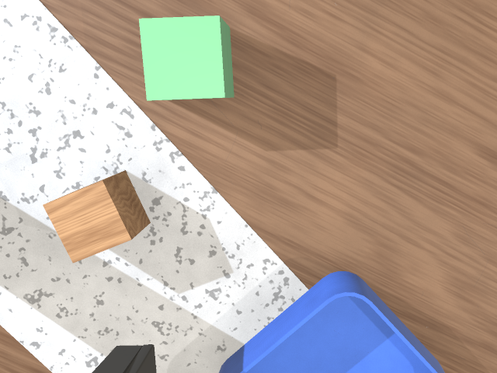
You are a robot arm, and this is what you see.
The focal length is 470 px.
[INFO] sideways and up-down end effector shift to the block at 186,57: 8.5 cm to the left, then 7.9 cm up
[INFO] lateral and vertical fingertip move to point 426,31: 7.6 cm to the right, then 10.1 cm up
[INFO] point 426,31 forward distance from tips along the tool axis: 26.0 cm
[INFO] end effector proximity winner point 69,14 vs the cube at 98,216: the cube at 98,216
